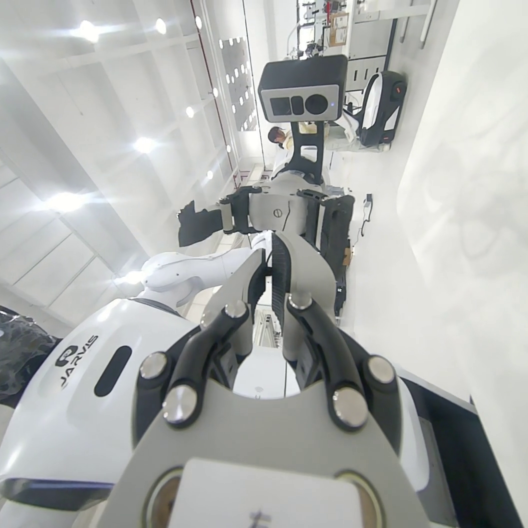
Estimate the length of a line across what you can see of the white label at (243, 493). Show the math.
True size ~ 3.6 cm
Edge pixels: (178, 493), (358, 493)
Apparent size = 358 - 178 = 180 px
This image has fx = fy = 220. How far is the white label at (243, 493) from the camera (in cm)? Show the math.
Distance from the camera = focal length * true size / apparent size = 220 * 3.6 / 180 = 4.4 cm
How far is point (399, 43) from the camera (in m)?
2.424
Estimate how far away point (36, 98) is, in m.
3.046
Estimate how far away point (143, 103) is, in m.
4.390
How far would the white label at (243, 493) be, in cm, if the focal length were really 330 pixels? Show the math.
Distance from the camera = focal length * true size / apparent size = 330 * 3.6 / 180 = 6.6 cm
